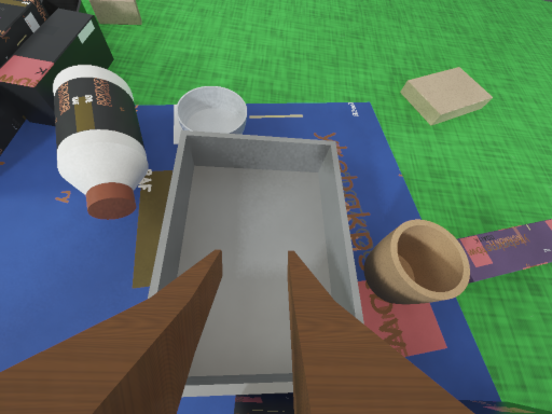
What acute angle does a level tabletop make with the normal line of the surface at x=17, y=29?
1 degree

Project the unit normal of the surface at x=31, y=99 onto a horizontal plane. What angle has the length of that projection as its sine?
90 degrees

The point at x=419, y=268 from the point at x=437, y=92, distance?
9 in

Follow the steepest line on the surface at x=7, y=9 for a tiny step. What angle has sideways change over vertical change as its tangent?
90 degrees

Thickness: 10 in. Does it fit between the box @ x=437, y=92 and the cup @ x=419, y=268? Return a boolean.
false

